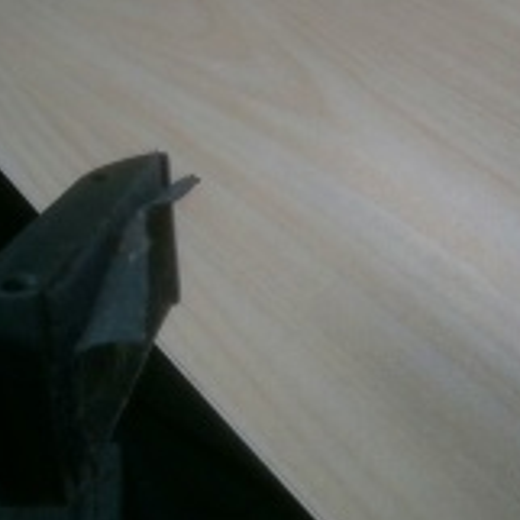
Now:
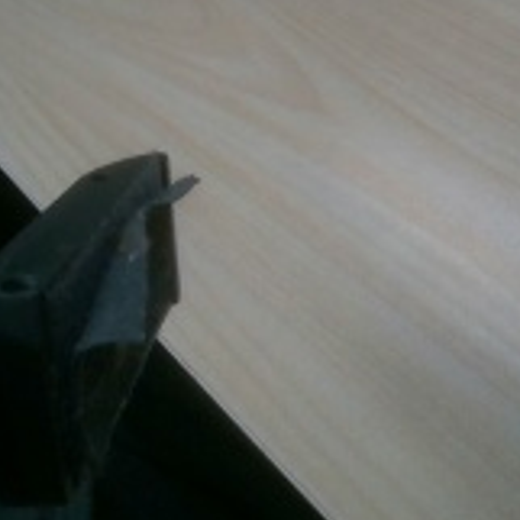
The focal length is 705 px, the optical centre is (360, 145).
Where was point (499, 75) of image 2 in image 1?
[508, 82]
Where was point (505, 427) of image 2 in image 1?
[514, 445]
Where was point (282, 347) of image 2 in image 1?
[286, 359]
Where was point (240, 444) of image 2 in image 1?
[243, 458]
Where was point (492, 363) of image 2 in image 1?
[501, 378]
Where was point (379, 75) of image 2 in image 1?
[386, 81]
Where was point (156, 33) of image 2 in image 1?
[160, 35]
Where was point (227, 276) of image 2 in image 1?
[231, 285]
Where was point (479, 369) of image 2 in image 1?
[488, 385]
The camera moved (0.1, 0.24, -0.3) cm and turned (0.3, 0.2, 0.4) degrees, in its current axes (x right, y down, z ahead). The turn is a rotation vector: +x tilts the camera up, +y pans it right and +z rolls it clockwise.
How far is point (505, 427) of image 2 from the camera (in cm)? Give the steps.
Match in image 1: (514, 445)
Lens distortion: small
Without the rotation = (514, 445) rotated by (-0.3, -0.2, -0.4) degrees = (514, 448)
Disparity in y = 448 - 427 = 21 px
Pixels from centre = 448 - 145 = 303 px
Depth = (focal length · move down - pixels from centre · move ahead) / disparity = (705 · 0.24 - 303 · (-0.3)) / 21 = (169.2 - (-90.9)) / 21 = 260.1 / 21 = 12.4 cm
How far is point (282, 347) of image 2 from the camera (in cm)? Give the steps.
Match in image 1: (286, 359)
Lens distortion: small
Without the rotation = (286, 359) rotated by (-0.3, -0.2, -0.4) degrees = (285, 364)
Disparity in y = 364 - 347 = 17 px
Pixels from centre = 364 - 145 = 219 px
Depth = (focal length · move down - pixels from centre · move ahead) / disparity = (705 · 0.24 - 219 · (-0.3)) / 17 = (169.2 - (-65.7)) / 17 = 234.9 / 17 = 13.8 cm
